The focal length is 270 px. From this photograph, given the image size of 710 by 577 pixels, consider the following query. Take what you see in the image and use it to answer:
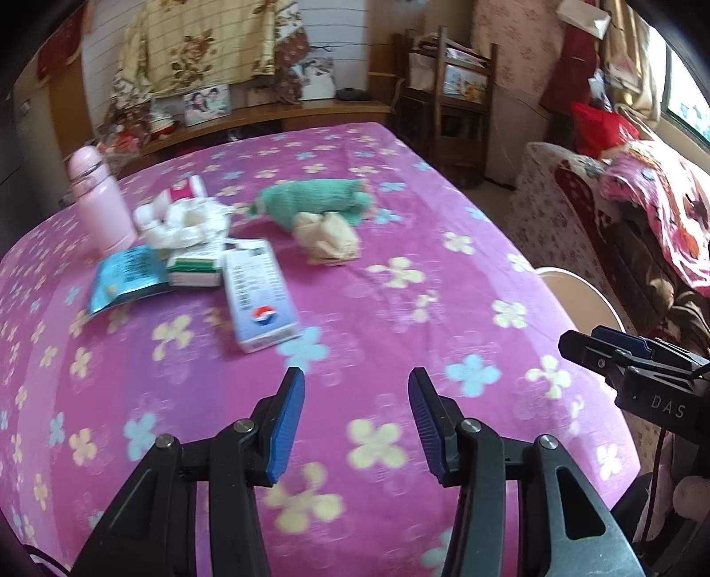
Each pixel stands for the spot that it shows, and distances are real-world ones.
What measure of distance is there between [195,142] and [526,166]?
150.8 centimetres

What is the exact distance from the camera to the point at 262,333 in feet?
0.62

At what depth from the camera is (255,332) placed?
188 mm

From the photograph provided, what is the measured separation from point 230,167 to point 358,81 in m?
1.35

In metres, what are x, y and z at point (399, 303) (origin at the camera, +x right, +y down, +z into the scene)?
(0.038, -0.001, 0.232)

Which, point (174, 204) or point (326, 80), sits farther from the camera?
point (326, 80)

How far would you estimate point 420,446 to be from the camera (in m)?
0.16

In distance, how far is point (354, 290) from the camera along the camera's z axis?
9.43 inches

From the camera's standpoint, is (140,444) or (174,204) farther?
(174,204)

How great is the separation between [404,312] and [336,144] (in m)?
0.46

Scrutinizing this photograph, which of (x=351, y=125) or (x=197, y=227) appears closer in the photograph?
(x=197, y=227)

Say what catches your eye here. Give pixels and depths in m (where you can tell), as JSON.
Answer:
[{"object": "blue packet", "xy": [127, 279], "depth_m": 0.192}, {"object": "tan wad", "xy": [329, 237], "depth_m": 0.232}, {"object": "green cloth", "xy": [315, 202], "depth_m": 0.256}, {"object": "small green box", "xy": [195, 268], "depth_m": 0.208}, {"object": "pink bottle", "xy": [102, 199]}, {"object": "long white box", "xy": [260, 295], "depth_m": 0.209}]

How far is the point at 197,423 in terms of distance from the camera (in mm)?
156

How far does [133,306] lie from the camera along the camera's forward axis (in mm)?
220

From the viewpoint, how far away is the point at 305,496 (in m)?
0.13

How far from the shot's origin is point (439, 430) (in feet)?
0.25

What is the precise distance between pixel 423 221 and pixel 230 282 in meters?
0.23

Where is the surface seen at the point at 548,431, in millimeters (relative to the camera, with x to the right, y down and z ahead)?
(150, 98, 154)
